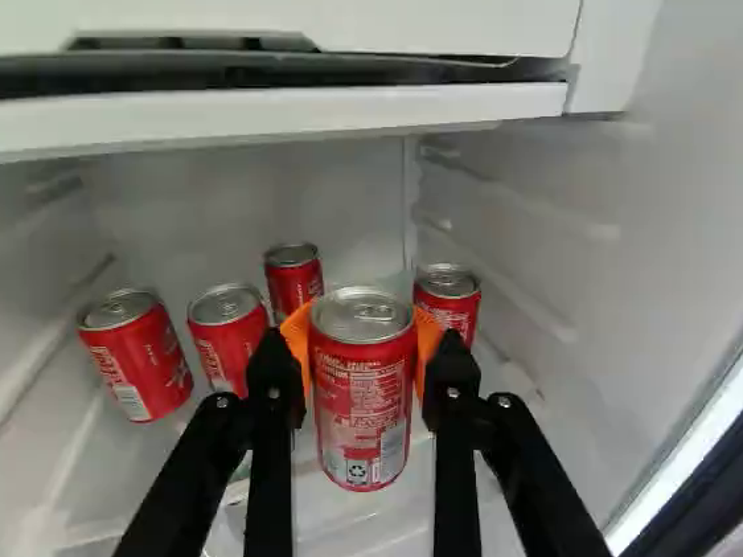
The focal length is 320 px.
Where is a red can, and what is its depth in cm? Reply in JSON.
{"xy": [126, 331], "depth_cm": 22.6}
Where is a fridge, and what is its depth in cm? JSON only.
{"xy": [534, 109], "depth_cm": 16.3}
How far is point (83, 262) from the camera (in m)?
0.30
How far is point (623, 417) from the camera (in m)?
0.21
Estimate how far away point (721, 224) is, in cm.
15.0
